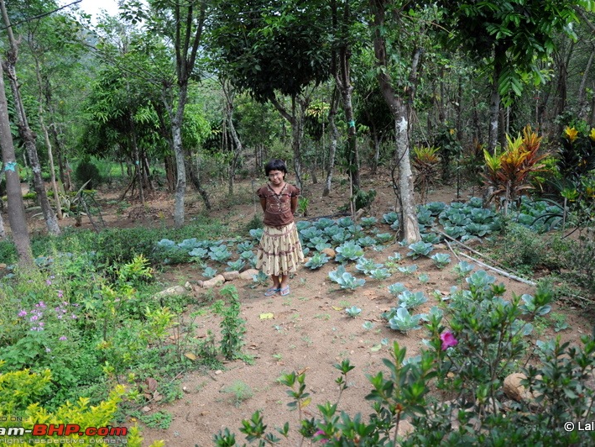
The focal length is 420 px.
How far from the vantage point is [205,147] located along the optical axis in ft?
65.3

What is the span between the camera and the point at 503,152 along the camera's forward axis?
5.38 meters

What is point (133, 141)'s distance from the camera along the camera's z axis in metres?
11.7

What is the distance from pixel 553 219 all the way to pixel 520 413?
393 cm

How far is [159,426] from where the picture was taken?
2.49 m

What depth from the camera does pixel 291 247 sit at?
4.44 meters

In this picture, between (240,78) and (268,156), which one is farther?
(268,156)

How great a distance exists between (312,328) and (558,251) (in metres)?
2.41

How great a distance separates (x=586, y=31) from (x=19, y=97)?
14110mm

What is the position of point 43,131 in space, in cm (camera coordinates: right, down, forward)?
(-734, -266, 1231)

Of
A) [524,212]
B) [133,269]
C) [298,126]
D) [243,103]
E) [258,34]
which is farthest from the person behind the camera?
[243,103]

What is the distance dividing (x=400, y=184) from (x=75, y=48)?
663 cm

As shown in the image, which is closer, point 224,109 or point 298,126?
point 298,126

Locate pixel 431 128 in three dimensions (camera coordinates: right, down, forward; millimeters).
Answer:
(3989, -2828, 12434)

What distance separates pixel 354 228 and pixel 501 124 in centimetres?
303

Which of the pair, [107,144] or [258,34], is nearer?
[258,34]

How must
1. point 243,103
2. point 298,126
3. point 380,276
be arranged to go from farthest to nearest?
point 243,103 → point 298,126 → point 380,276

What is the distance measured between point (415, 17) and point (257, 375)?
15.3 ft

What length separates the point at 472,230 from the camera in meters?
5.30

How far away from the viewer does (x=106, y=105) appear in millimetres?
11192

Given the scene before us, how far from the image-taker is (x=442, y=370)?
1.55 meters

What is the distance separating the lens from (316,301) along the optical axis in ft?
13.8

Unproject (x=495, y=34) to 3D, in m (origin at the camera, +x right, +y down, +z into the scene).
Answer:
(2.21, -2.10, 4.65)
